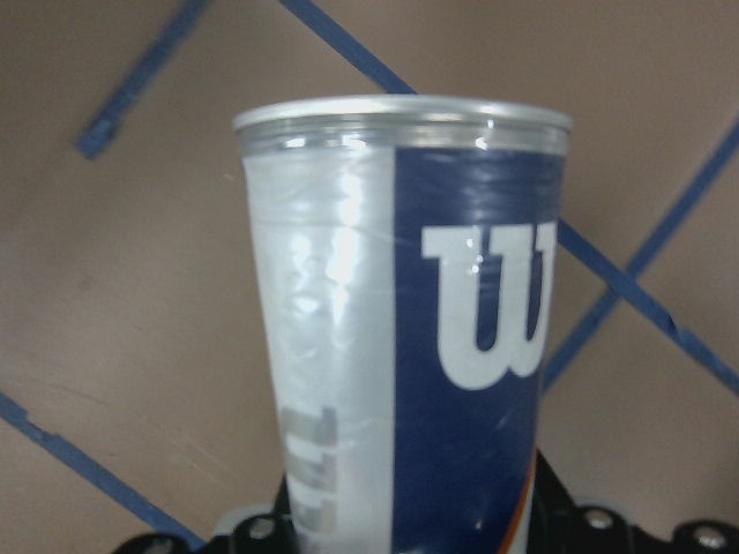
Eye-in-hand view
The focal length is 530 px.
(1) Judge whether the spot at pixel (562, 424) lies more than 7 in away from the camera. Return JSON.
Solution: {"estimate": true}
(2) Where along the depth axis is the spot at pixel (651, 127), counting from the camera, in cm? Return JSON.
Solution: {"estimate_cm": 27.6}
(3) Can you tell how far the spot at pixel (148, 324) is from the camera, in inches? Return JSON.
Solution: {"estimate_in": 10.2}
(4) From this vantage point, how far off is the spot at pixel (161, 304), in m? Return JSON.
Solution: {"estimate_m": 0.260}
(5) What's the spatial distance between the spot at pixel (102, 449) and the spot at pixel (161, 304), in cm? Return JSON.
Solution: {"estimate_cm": 7.8}
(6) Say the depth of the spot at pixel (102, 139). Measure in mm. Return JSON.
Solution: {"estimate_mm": 253}
